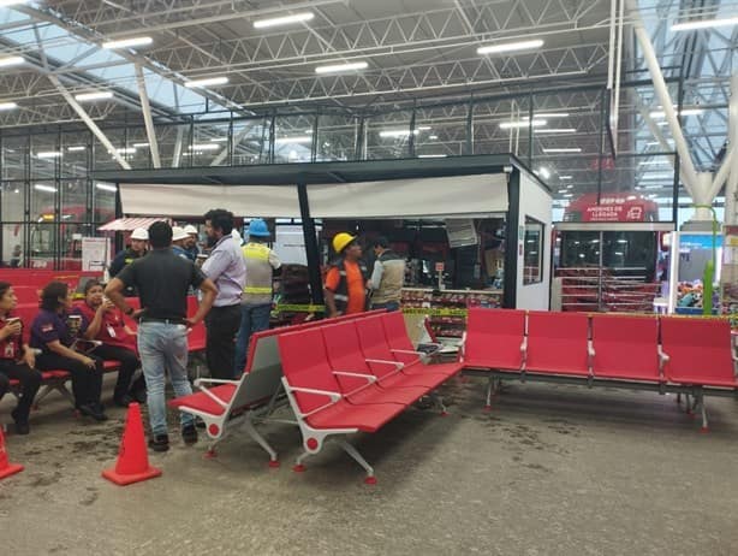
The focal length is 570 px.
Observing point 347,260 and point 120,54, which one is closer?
point 347,260

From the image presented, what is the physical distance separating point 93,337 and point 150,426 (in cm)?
133

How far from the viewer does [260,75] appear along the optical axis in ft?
66.9

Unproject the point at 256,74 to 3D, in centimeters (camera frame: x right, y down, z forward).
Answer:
(-403, -731, 2033)

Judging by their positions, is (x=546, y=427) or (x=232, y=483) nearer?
(x=232, y=483)

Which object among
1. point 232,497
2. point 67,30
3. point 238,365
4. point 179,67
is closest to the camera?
point 232,497

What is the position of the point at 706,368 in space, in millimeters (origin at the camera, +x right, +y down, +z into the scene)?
(3519, 947, 5914)

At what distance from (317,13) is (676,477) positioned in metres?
14.5

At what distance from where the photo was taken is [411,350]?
6.28 m

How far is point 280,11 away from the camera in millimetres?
13148

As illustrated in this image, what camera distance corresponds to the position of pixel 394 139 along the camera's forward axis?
80.7 ft

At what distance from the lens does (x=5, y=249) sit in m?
23.8

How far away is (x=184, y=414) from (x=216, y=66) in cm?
1524

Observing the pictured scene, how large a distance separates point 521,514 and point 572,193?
34414mm

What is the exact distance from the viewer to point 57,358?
5.23 m

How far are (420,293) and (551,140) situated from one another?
18.6 metres

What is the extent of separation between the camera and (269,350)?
14.8 feet

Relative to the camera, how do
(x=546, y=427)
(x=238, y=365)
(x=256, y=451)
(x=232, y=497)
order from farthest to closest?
1. (x=238, y=365)
2. (x=546, y=427)
3. (x=256, y=451)
4. (x=232, y=497)

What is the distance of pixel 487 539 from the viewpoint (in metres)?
3.20

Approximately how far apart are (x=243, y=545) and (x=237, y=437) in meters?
1.91

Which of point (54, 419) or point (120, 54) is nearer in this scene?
point (54, 419)

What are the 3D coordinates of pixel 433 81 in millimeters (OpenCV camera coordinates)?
(2291, -7001, 20188)

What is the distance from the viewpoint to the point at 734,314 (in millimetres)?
8656
